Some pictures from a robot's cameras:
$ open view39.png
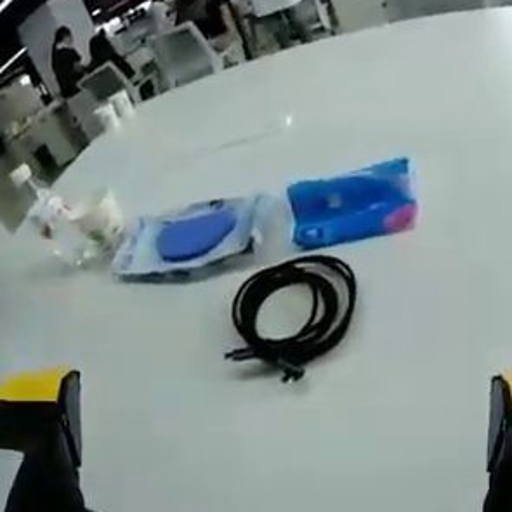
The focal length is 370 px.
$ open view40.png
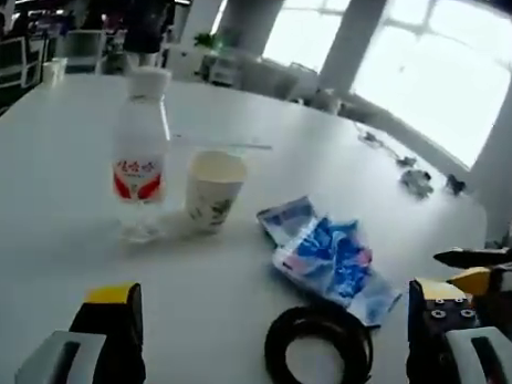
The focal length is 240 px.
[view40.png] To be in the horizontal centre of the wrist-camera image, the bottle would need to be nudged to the right.
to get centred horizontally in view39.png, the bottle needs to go right.
